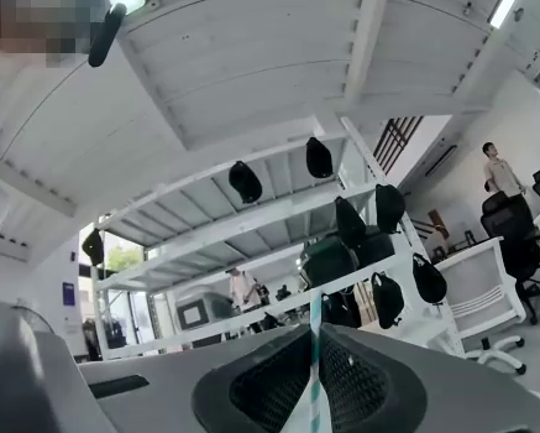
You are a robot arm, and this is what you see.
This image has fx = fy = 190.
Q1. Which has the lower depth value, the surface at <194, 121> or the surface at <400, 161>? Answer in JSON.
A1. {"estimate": "surface at <194, 121>"}

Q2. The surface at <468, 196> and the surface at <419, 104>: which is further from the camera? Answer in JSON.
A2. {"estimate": "surface at <468, 196>"}

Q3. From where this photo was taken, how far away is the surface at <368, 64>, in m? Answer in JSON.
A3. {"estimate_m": 1.44}

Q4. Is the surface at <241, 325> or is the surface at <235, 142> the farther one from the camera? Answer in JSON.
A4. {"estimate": "surface at <235, 142>"}

